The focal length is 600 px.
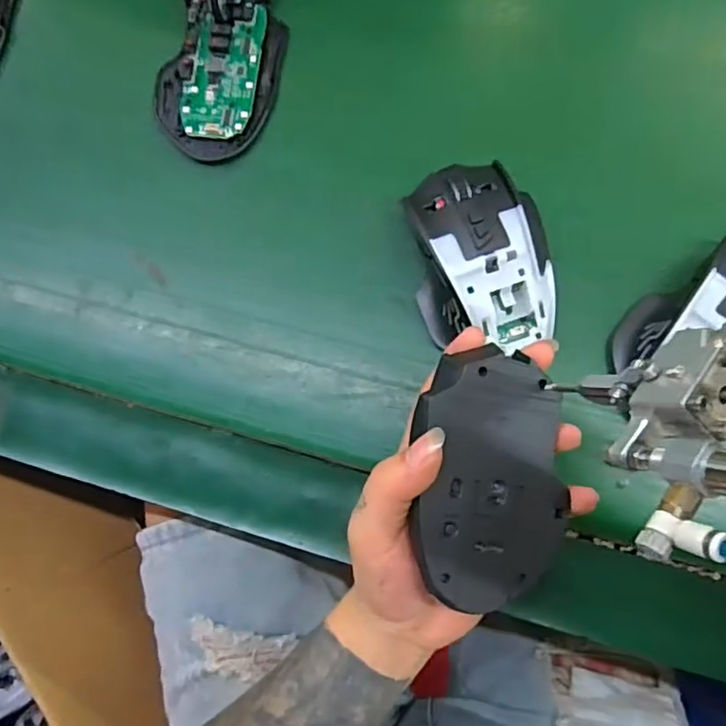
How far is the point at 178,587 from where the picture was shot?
15.82 inches

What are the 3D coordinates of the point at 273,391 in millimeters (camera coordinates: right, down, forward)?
(-54, 19, 356)

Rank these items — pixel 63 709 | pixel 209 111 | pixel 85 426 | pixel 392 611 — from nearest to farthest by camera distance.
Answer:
pixel 392 611 → pixel 85 426 → pixel 209 111 → pixel 63 709

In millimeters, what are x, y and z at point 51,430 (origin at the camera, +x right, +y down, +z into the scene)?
(-186, 42, 349)

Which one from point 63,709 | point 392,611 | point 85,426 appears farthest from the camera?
point 63,709

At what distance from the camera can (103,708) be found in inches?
18.62

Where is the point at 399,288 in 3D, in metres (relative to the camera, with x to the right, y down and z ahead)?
(0.021, -0.042, 0.369)

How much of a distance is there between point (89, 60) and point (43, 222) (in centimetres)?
12.6

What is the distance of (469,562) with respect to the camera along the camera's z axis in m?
0.259

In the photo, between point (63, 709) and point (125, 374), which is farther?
point (63, 709)

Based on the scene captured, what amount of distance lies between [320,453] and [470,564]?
116 mm

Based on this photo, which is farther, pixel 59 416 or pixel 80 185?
pixel 80 185

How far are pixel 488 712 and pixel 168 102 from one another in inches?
19.38

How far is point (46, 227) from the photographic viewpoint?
1.280 feet

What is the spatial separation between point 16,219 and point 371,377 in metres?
0.254

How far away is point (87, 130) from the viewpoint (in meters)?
0.414

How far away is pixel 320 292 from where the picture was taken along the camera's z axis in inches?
14.75

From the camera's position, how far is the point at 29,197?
1.302 feet

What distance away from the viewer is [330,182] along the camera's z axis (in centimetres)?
38.2

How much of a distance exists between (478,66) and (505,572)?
0.467 metres

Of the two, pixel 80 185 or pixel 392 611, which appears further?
pixel 80 185

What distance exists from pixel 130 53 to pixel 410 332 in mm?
295

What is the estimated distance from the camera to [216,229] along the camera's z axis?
386mm
